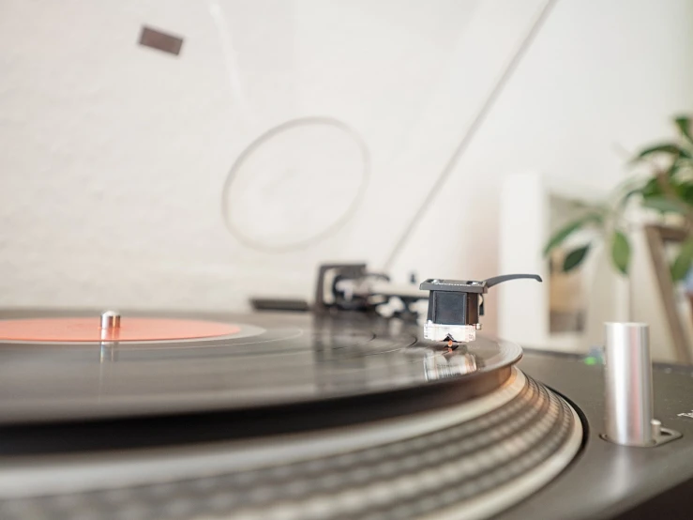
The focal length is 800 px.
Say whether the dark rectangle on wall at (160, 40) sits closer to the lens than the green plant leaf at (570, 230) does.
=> Yes
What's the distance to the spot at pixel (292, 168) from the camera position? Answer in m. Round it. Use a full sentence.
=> In camera coordinates, the spot at pixel (292, 168) has a depth of 0.67m.
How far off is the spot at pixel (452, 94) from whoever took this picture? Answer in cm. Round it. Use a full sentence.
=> The distance between the lens and the spot at pixel (452, 94) is 74cm.
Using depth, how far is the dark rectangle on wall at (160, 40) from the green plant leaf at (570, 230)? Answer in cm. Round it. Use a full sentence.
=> In the real scene, the dark rectangle on wall at (160, 40) and the green plant leaf at (570, 230) are separated by 38cm, point to point.
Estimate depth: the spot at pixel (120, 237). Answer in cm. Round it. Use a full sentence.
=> Relative to the camera, the spot at pixel (120, 237) sits at a depth of 60cm.
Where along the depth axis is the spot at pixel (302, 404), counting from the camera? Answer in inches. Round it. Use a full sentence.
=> The camera is separated from the spot at pixel (302, 404) by 12in.
